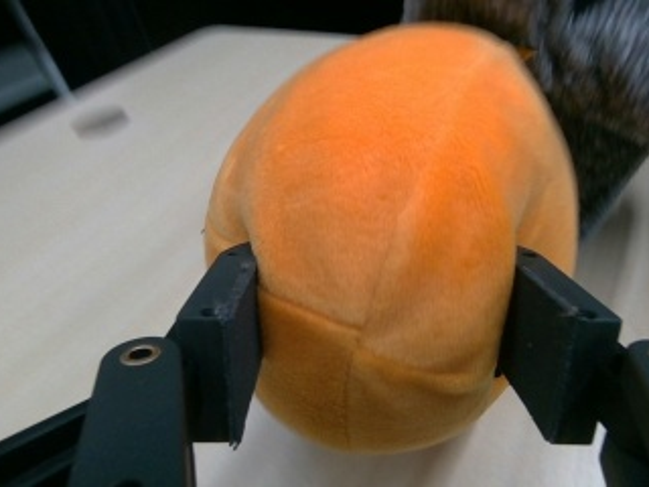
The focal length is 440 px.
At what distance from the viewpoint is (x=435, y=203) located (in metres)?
0.081

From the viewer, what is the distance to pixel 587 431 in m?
0.074

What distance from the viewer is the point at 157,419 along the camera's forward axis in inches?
2.13

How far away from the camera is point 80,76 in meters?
1.846

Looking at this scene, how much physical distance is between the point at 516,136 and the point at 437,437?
6.8cm

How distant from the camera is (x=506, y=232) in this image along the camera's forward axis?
0.086m

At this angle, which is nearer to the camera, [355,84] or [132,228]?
[355,84]

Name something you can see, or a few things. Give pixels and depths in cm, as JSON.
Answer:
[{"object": "orange plush", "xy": [394, 234], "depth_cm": 8.0}]

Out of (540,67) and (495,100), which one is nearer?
(495,100)

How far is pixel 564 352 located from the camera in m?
0.072

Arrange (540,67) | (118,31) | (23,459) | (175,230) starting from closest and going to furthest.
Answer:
(23,459) < (540,67) < (175,230) < (118,31)

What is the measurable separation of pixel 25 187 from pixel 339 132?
0.355m

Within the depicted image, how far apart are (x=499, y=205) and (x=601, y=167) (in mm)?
133

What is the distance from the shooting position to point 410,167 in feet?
0.269

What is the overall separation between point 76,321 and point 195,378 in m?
0.201

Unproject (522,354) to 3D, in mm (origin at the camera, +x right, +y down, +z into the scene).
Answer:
(39, 22, 85)

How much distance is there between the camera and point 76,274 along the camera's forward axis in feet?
0.869

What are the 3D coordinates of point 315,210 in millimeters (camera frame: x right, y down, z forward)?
(-2, -6, 85)
